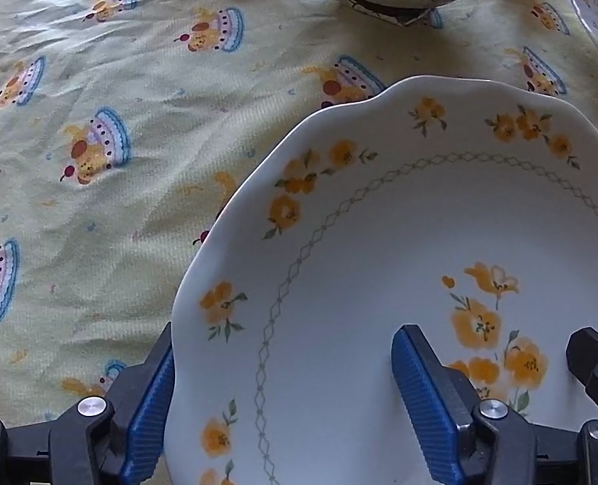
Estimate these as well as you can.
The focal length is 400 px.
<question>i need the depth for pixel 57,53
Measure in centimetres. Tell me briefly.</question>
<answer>Depth: 17.2 centimetres.</answer>
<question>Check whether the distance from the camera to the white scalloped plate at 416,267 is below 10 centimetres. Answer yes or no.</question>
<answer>no</answer>
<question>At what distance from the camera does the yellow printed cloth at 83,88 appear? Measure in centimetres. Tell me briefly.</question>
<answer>Looks like 16.4 centimetres.</answer>
